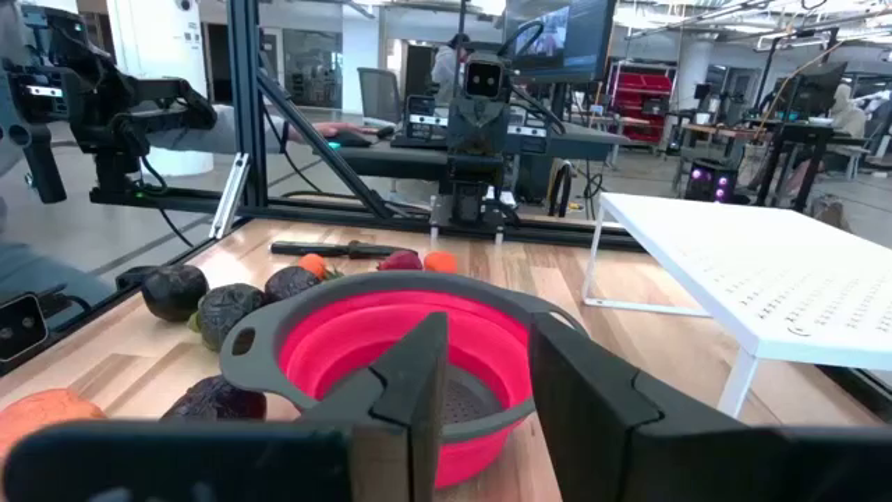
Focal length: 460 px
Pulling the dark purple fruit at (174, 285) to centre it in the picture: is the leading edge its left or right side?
Right.
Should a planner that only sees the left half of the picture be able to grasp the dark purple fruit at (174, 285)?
Yes.
